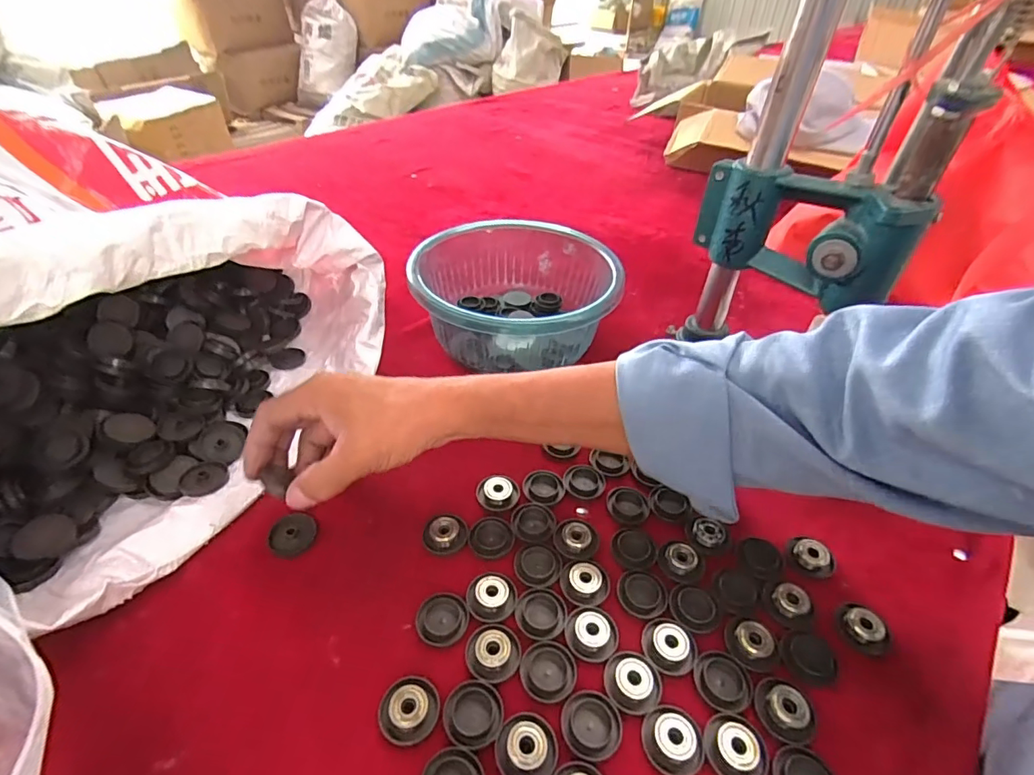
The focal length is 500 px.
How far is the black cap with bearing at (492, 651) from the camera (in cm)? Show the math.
Endpoints: (493, 625), (493, 684)
Physical size ≈ 3.6 cm
Apparent size = 684 − 625 = 59 px
Depth = focal length × physical size / apparent size = 500 × 3.6 / 59 = 30.5 cm
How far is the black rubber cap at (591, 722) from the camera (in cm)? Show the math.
Endpoints: (591, 692), (591, 762)
Physical size ≈ 3.9 cm
Apparent size = 762 − 692 = 70 px
Depth = focal length × physical size / apparent size = 500 × 3.9 / 70 = 27.9 cm
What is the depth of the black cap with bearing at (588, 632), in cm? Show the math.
Endpoints: (564, 634), (618, 634)
Physical size ≈ 3.4 cm
Apparent size = 618 − 564 = 54 px
Depth = focal length × physical size / apparent size = 500 × 3.4 / 54 = 31.5 cm
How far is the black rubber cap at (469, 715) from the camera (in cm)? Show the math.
Endpoints: (472, 680), (472, 750)
Physical size ≈ 3.9 cm
Apparent size = 750 − 680 = 70 px
Depth = focal length × physical size / apparent size = 500 × 3.9 / 70 = 27.9 cm
